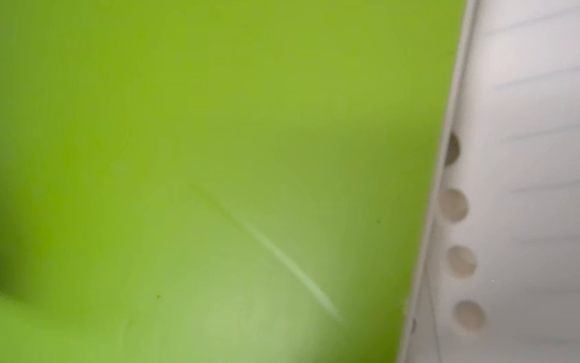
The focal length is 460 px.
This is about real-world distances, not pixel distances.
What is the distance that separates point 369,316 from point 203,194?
4.0 centimetres

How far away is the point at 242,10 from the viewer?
3.46 inches

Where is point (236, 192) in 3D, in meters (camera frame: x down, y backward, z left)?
(0.002, -0.092, 0.010)

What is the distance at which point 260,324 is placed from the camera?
0.303 ft

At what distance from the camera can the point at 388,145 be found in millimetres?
78

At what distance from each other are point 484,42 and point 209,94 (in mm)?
51

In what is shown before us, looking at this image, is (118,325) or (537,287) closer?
(537,287)

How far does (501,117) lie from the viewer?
0.241ft

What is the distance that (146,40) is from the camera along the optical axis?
0.099 m

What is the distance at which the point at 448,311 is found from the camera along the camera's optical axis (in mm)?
81

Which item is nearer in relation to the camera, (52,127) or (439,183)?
(439,183)

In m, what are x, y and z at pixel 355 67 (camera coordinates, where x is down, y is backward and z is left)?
(-0.018, -0.079, -0.011)

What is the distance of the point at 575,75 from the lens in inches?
2.68

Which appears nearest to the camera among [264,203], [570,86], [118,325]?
[570,86]

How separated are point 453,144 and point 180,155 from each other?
54mm

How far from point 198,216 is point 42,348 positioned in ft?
0.214

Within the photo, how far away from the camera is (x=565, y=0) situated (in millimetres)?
68

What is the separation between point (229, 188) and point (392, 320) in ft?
0.129

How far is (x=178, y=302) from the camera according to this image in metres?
0.102

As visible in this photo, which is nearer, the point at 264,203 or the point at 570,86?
the point at 570,86

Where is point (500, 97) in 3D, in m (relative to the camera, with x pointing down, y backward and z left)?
(-0.012, -0.073, -0.034)

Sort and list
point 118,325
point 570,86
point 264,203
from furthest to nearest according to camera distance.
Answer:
point 118,325 → point 264,203 → point 570,86

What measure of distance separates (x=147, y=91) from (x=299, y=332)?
5.6cm
